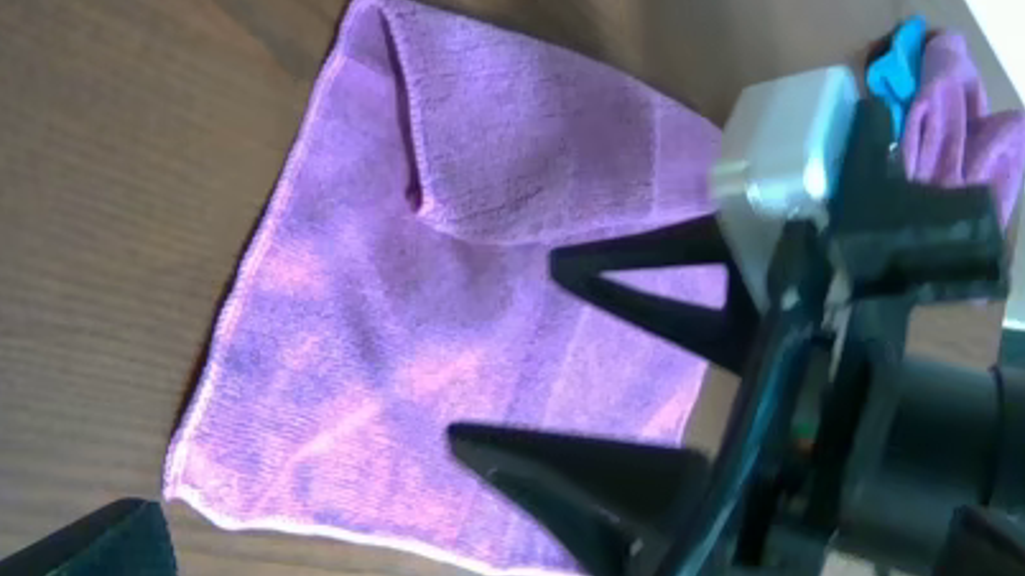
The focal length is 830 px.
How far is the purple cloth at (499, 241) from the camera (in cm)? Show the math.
Physical size ≈ 22.2 cm
Endpoints: (387, 543), (569, 54)
Size in the image = √((569 − 387)² + (543 − 54)²) = 522 px
Distance from the camera = focal length × physical size / size in the image = 830 × 22.2 / 522 = 35.3 cm
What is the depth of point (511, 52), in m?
0.349
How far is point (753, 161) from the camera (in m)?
0.166
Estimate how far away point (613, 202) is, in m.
0.396
